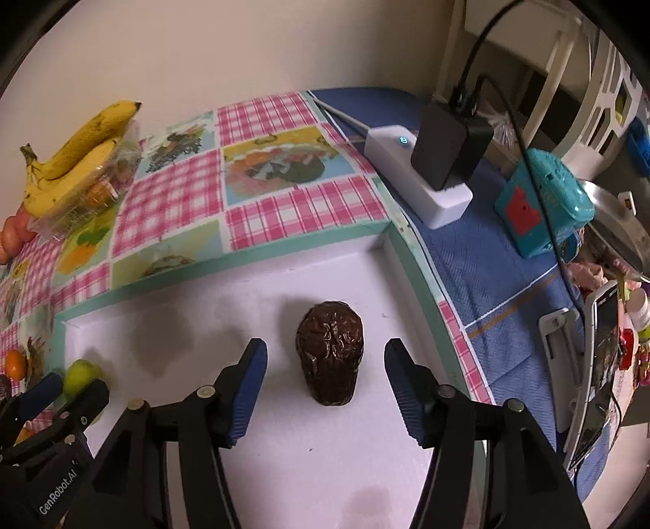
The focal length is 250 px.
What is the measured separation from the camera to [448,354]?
12.4cm

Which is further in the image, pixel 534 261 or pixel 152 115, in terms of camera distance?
pixel 152 115

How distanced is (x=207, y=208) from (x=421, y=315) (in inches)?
7.18

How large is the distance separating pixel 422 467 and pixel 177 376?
16.7 cm

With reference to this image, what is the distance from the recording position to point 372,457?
0.117 meters

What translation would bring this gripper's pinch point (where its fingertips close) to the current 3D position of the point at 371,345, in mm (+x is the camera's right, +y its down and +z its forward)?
(28, 4, 19)

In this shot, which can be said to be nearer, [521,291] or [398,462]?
[398,462]

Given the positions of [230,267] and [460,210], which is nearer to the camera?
[230,267]

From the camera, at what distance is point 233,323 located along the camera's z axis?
0.499ft

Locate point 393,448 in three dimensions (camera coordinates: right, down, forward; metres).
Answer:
(0.041, 0.100, 0.120)

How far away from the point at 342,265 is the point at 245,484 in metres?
0.159

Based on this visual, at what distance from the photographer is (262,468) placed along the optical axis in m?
0.113

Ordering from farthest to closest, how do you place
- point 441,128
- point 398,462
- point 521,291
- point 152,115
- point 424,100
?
point 424,100 > point 152,115 > point 521,291 > point 441,128 > point 398,462

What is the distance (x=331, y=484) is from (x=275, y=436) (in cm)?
4.6

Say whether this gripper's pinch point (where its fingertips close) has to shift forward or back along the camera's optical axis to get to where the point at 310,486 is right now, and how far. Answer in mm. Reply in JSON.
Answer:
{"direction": "back", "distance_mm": 20}

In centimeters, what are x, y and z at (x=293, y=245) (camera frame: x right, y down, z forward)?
(-1.8, -2.1, 15.0)

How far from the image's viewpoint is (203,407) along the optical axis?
62mm

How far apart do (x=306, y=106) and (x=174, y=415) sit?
353 mm

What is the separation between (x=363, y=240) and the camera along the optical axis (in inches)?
6.44

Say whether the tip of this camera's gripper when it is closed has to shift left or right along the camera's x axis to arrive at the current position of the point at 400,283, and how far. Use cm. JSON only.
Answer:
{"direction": "right", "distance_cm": 4.9}

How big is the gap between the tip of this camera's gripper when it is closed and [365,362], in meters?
0.031

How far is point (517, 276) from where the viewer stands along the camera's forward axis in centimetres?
17.1

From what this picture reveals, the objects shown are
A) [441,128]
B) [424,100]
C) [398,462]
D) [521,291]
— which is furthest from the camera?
[424,100]

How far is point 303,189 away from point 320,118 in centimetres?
14.8

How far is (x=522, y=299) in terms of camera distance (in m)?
0.161

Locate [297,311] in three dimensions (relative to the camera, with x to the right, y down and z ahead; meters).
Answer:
(-0.017, 0.020, 0.157)

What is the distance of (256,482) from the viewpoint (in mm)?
108
